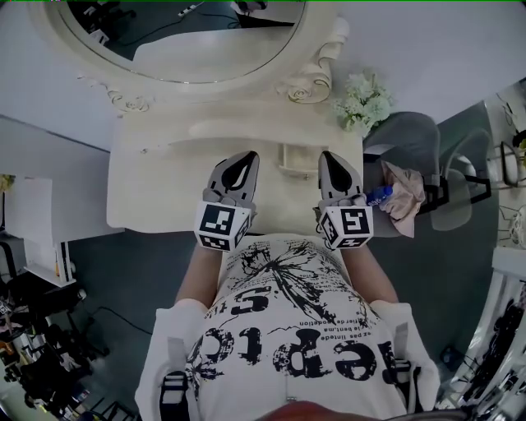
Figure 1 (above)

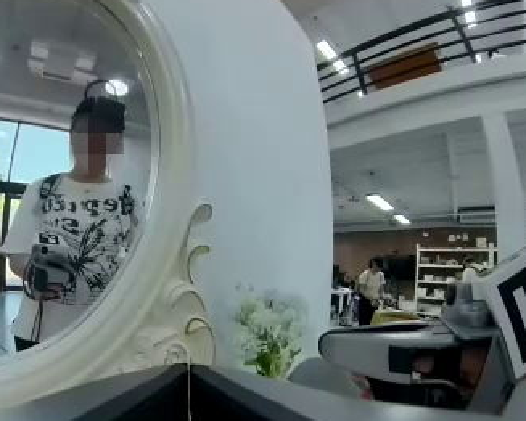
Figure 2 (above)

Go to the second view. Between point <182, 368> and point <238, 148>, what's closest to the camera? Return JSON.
{"result": "point <182, 368>"}
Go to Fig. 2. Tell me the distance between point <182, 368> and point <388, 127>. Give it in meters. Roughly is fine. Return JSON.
{"result_m": 3.18}
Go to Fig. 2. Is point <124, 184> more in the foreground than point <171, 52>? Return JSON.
{"result": true}
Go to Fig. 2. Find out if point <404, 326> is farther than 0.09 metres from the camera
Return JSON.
{"result": true}
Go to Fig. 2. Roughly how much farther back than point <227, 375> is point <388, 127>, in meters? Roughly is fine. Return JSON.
{"result_m": 2.64}
